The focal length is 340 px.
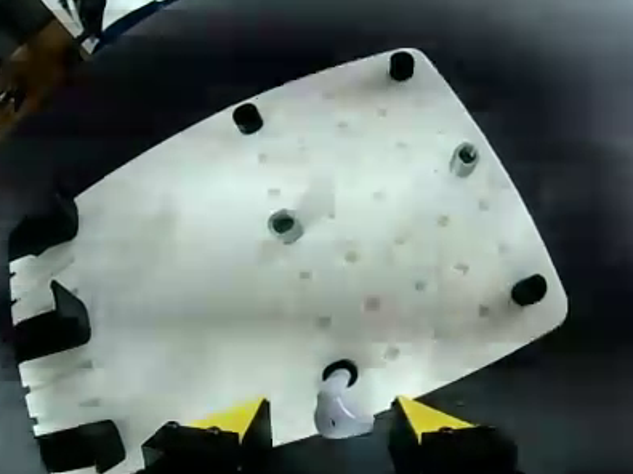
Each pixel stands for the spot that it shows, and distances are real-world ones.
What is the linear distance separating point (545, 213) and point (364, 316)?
3.82 inches

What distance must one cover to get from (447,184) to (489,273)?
0.041 metres

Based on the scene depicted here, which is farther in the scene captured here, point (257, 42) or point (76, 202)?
point (257, 42)

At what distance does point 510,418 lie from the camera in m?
0.107

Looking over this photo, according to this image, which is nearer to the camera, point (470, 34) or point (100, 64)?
point (470, 34)

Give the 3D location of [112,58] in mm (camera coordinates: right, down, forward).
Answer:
(-176, -159, 224)

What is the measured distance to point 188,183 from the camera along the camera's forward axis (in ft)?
0.508

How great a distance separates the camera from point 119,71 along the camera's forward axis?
213 millimetres

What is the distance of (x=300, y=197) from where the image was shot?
143 millimetres

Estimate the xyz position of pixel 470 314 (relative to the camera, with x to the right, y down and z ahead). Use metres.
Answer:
(0.059, 0.029, 0.119)

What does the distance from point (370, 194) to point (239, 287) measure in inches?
2.60

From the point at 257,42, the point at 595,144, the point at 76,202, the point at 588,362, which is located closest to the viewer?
the point at 588,362

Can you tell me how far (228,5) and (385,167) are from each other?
7.78 inches

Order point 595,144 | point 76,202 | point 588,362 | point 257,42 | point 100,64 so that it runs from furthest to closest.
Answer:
point 100,64 → point 257,42 → point 76,202 → point 595,144 → point 588,362

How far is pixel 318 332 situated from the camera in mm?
125

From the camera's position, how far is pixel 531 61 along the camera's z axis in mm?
161

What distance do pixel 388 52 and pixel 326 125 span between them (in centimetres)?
6.2

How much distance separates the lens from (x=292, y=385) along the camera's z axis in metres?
0.121

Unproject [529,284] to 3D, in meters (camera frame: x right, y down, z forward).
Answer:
(0.080, 0.016, 0.109)

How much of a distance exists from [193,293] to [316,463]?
88mm

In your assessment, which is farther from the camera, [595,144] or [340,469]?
[595,144]

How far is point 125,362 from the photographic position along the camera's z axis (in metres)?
0.133

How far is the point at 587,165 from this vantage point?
0.135 metres
